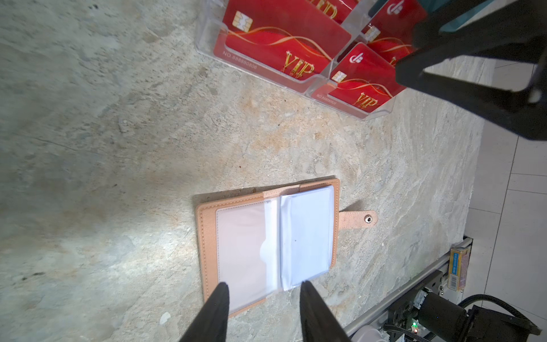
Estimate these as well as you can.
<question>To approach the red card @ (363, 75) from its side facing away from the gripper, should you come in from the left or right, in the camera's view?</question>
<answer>right</answer>
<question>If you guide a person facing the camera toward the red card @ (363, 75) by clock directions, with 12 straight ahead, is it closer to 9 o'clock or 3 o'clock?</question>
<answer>9 o'clock</answer>
